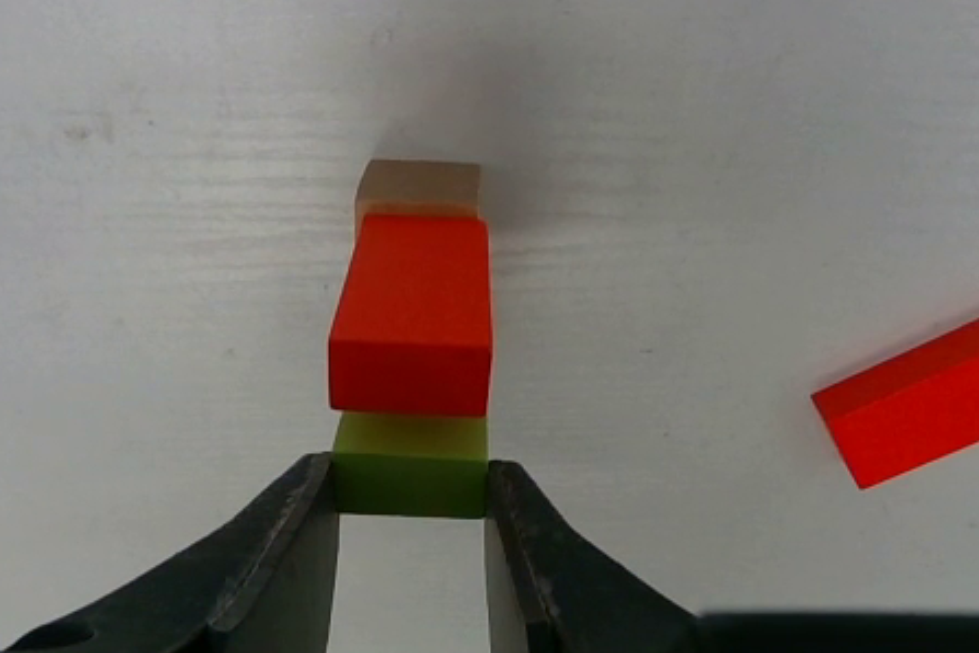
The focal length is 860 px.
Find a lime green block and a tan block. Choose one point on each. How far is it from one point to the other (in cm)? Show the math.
Lime green block: pixel (401, 465), depth ~ 13.7 cm
Tan block: pixel (406, 189), depth ~ 17.1 cm
Gap across the image ~ 5.2 cm
Depth gap = 17.1 - 13.7 = 3.4 cm
Total distance = sqrt(gap across the image**2 + depth gap**2) = sqrt(5.2**2 + 3.4**2) = 6.2 cm
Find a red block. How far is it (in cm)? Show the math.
Pixel: (975, 382)
Edge pixels: (919, 348), (963, 448)
Size in the image = sqrt((963 - 919)**2 + (448 - 348)**2) = 109 px
Real size ~ 2.7 cm
Distance = focal length * real size / size in the image = 860 * 2.7 / 109 = 21.3 cm
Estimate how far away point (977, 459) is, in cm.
22.4
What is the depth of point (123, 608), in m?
0.082
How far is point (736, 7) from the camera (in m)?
0.167
